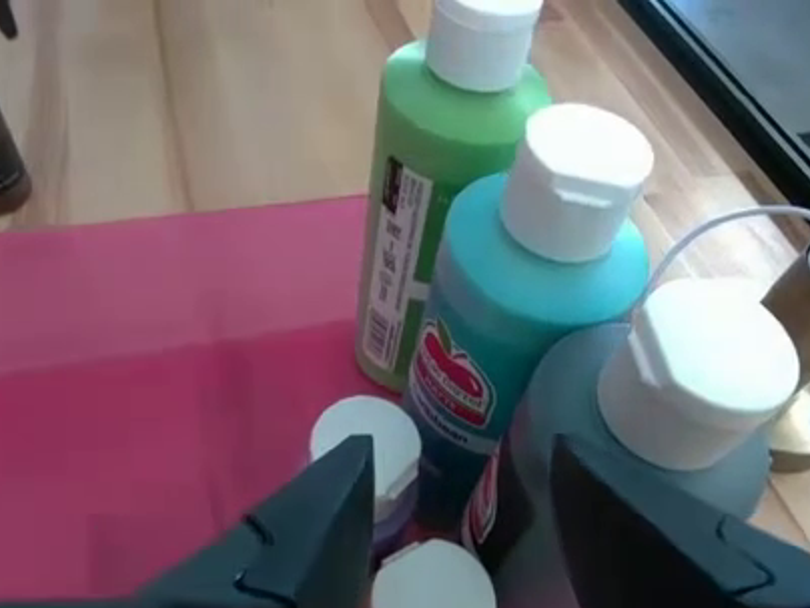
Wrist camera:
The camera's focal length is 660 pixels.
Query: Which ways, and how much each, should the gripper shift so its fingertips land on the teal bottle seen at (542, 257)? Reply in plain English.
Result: Move 1.7 centimetres to the right, 2.6 centimetres up and 4.4 centimetres forward.
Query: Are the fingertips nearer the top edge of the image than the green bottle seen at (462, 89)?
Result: No.
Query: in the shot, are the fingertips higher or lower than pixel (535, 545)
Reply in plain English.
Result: The fingertips are higher in the shot.
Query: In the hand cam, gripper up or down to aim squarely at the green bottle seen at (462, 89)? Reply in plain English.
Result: I'd say up.
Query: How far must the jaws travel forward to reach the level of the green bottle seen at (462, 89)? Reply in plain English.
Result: 8.7 centimetres more.
